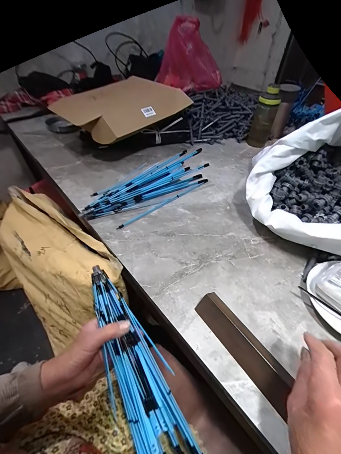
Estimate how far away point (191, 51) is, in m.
0.83
